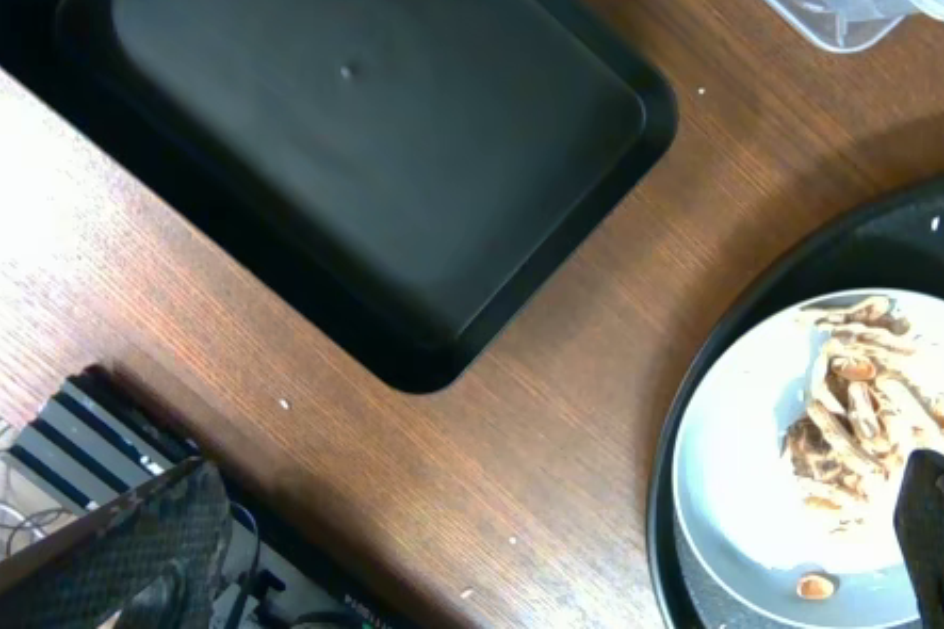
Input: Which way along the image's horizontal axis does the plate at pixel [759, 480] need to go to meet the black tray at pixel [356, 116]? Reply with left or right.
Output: left
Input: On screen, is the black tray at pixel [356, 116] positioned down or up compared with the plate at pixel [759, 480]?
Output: up
